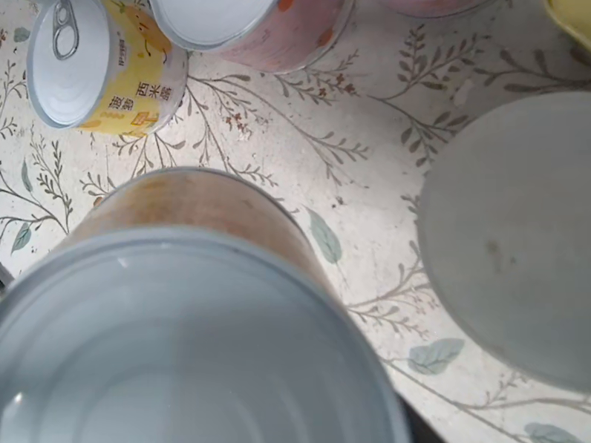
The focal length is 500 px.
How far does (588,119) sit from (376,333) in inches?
5.14

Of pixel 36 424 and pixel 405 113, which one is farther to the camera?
pixel 405 113

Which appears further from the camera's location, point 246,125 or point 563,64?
point 246,125

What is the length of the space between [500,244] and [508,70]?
0.302 ft

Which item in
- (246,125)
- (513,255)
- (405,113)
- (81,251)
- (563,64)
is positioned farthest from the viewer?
(246,125)

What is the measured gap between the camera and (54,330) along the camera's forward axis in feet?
0.245

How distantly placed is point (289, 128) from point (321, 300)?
0.598 ft

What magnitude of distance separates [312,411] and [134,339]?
0.028 meters

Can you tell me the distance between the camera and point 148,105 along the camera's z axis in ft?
0.864

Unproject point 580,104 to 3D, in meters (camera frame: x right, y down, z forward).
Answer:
(0.064, -0.027, 0.135)

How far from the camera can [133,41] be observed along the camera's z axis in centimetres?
23.9

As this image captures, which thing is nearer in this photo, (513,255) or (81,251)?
(81,251)

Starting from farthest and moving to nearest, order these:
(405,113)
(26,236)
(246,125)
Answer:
(26,236)
(246,125)
(405,113)

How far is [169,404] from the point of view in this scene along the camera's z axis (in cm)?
7.9

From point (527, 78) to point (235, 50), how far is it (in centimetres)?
10.8

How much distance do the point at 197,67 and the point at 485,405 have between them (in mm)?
197

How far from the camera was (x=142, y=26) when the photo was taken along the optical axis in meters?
0.248

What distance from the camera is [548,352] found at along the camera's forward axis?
0.143 meters

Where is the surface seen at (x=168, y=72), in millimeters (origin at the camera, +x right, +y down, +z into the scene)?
(-71, -78, 266)

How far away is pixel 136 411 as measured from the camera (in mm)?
79

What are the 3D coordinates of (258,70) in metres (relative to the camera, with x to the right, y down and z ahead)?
(-0.019, -0.070, 0.242)

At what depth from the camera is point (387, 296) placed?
0.238 meters

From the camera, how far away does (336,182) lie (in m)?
0.243
